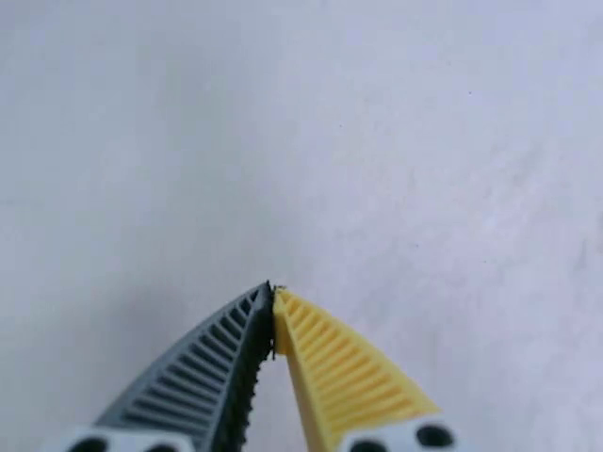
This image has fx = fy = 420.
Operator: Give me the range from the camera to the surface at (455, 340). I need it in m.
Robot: About 0.180 m.
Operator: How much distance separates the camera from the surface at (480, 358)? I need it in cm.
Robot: About 17.8 cm.
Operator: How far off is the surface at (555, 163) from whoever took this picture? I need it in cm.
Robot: About 21.0 cm.
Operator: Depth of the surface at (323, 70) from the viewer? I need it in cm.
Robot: About 23.2 cm.
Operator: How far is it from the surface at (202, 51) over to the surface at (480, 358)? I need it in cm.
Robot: About 20.9 cm.
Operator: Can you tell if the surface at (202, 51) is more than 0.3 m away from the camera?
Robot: No.
